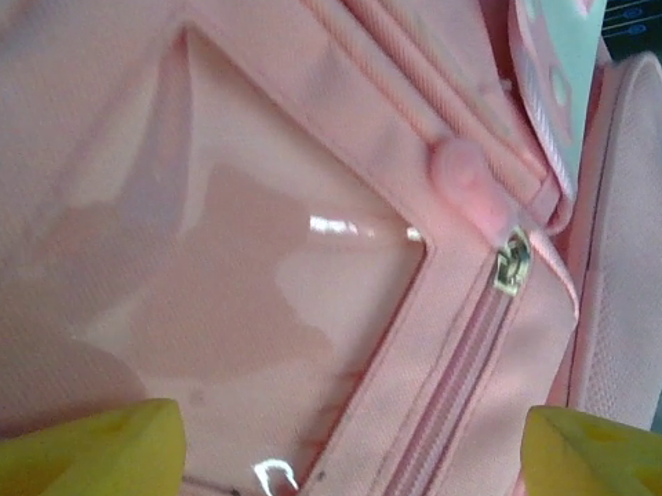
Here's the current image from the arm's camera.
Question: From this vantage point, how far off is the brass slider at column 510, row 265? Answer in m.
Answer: Looks like 0.138 m.

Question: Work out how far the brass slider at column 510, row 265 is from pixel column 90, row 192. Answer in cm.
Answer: The distance is about 10.1 cm.

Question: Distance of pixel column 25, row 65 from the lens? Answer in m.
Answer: About 0.075 m from the camera.

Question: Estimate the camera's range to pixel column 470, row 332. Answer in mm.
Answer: Roughly 134 mm.

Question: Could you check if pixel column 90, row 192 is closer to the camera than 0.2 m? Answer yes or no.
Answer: Yes.

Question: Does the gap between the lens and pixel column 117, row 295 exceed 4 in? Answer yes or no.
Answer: No.

